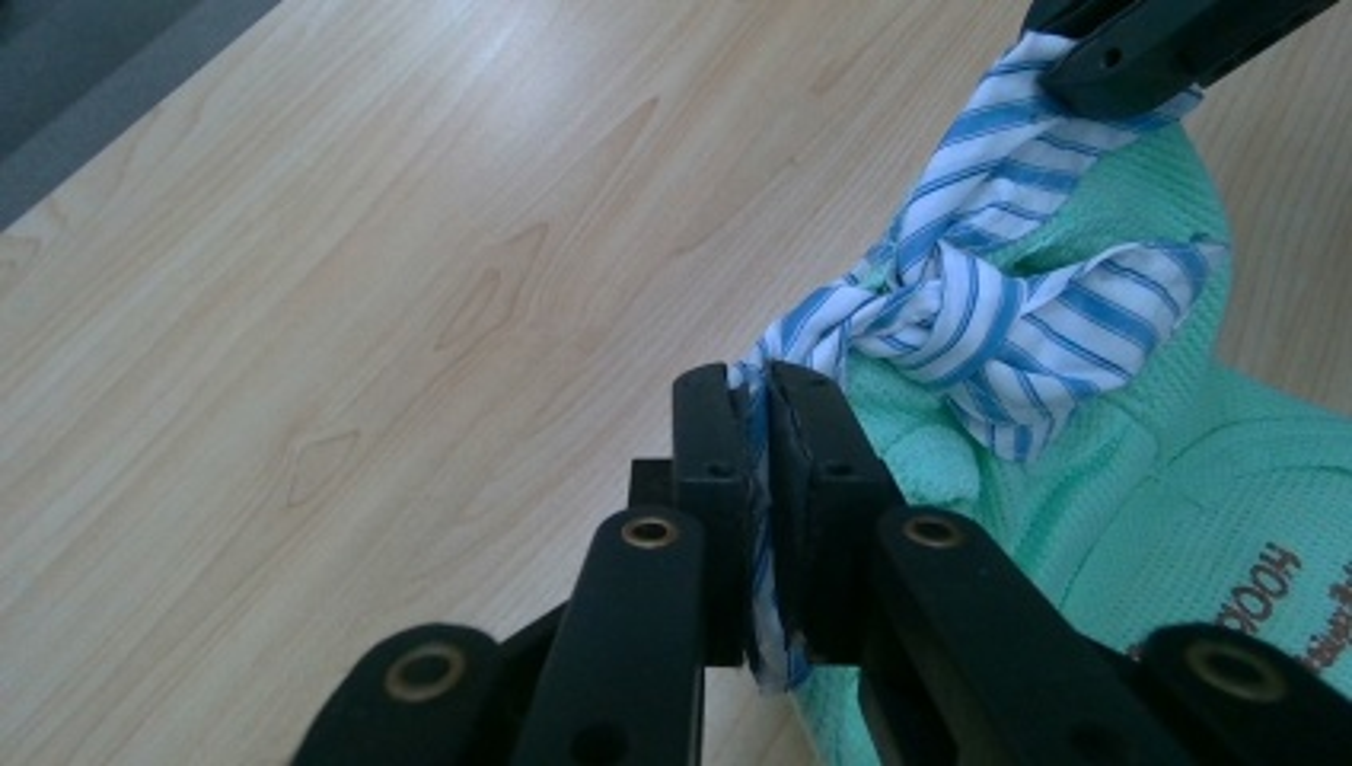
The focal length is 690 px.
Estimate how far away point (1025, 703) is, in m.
0.049
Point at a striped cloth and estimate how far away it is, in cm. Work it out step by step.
Location: (1021, 343)
Endpoints: (901, 212), (1108, 392)
Size in pixels = sqrt((1108 - 901)^2 + (392 - 212)^2) = 274 px
Physical size: about 4.1 cm
Distance = focal length * physical size / size in pixels = 690 * 4.1 / 274 = 10.3 cm
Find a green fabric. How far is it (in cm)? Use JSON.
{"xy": [1184, 493], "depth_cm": 19.3}
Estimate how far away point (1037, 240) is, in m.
0.111
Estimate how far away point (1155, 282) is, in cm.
9.9
